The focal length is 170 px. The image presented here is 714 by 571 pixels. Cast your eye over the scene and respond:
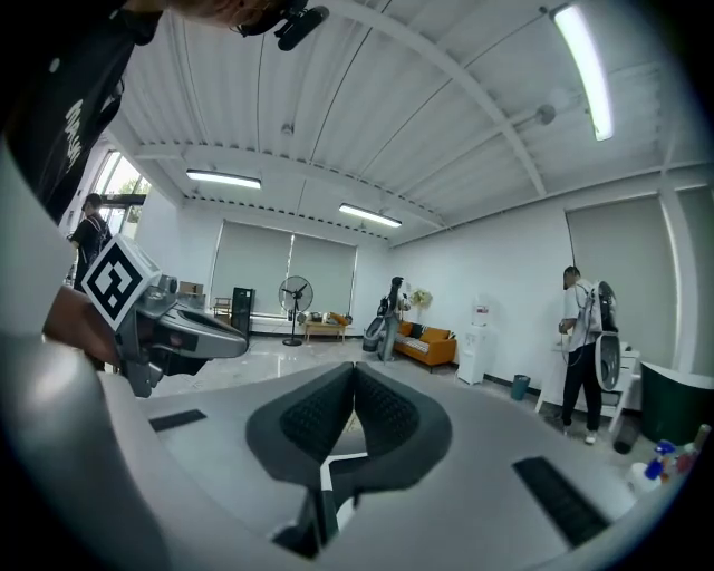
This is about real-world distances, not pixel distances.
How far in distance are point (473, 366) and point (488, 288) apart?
120.2 cm

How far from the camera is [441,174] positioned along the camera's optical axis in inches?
73.01

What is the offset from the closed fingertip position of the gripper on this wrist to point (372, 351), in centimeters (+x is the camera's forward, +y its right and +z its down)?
(319.7, 27.8, 138.0)

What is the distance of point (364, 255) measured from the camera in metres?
4.446

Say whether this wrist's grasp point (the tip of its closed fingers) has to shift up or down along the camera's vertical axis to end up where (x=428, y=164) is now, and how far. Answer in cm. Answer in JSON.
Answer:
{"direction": "up", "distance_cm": 151.1}

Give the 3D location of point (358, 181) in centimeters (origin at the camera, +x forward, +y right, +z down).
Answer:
(222.0, -0.4, -147.7)

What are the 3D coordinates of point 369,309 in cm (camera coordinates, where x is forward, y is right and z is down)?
(442.9, 29.1, 72.1)

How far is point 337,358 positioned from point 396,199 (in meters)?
2.859

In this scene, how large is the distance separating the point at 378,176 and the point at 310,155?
951 mm

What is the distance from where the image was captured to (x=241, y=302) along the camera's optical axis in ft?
9.203

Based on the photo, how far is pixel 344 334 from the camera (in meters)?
3.735

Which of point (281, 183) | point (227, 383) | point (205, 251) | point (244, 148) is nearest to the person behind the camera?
point (227, 383)

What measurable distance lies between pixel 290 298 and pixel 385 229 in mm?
2713

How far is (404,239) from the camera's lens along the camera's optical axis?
4.066m

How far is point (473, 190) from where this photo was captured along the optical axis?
1.987m

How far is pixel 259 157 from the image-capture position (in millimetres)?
1658

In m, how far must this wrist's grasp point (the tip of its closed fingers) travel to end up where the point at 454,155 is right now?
2.324

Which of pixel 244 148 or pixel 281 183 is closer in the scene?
pixel 244 148

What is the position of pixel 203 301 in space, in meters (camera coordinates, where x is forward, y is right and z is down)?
(2.721, -3.213, 0.396)

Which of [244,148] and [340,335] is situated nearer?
[244,148]

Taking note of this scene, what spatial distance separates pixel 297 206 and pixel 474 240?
3435 mm

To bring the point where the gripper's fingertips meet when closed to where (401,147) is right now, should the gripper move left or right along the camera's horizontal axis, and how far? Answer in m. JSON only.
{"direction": "right", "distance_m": 0.477}

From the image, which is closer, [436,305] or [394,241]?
[436,305]

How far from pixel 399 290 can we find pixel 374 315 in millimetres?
963

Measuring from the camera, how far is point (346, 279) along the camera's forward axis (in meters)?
4.310

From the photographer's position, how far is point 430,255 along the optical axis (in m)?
3.414

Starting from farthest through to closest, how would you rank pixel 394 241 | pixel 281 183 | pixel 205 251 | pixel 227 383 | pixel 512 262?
pixel 394 241
pixel 205 251
pixel 281 183
pixel 512 262
pixel 227 383
